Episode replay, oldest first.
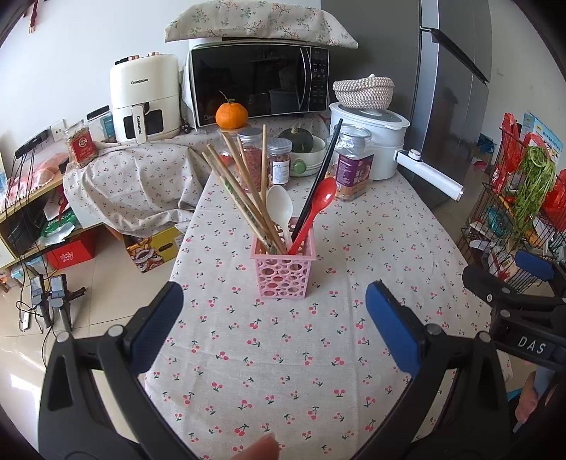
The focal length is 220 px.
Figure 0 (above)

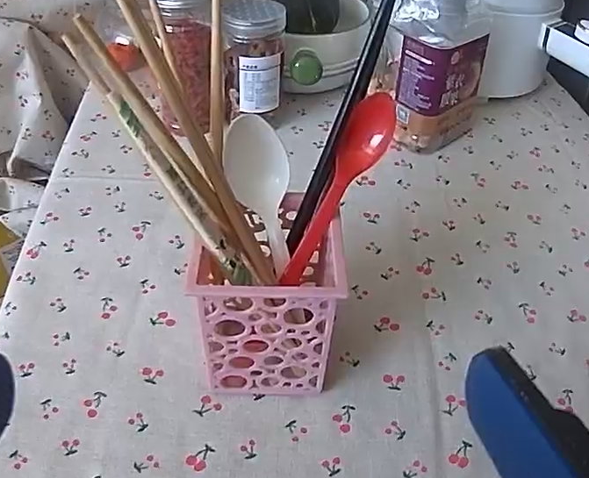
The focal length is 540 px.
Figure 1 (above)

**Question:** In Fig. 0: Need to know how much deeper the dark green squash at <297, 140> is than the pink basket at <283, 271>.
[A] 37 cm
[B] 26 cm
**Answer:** B

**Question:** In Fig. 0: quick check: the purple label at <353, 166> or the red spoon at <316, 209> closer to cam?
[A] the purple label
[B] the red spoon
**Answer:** B

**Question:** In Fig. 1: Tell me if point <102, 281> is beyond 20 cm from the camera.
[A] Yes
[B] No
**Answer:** A

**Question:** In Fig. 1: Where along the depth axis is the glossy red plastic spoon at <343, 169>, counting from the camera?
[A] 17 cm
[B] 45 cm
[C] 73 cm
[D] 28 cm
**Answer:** D

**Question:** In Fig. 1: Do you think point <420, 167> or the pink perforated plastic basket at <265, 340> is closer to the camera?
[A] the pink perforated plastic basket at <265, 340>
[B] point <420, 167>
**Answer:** A

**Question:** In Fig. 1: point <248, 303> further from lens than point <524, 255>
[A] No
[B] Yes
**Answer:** A

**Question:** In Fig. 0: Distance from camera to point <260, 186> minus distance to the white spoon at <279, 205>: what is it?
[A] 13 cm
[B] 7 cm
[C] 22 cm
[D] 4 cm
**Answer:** C

